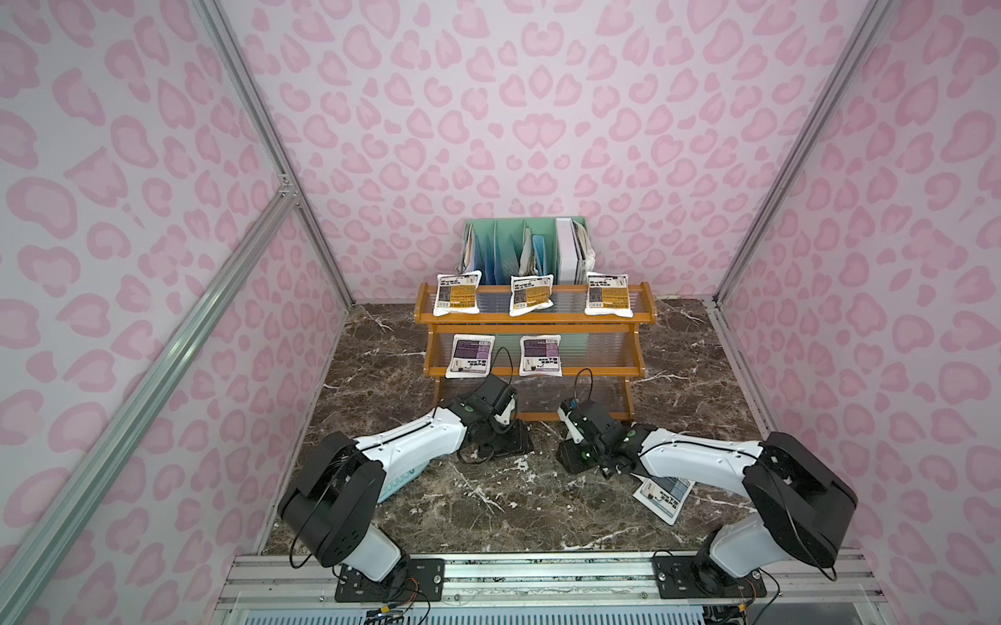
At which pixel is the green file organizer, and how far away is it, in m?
(561, 248), 0.976 m
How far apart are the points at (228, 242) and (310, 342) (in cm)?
36.4
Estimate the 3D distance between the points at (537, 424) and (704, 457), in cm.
47.9
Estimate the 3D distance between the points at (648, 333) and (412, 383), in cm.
69.3
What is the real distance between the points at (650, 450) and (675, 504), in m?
0.325
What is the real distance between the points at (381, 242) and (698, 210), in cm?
87.8
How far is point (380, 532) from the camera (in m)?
0.592
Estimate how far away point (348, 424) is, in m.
0.973
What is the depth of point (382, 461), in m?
0.477
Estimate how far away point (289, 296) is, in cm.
98.9
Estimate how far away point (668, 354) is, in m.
1.105
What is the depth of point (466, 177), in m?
0.976
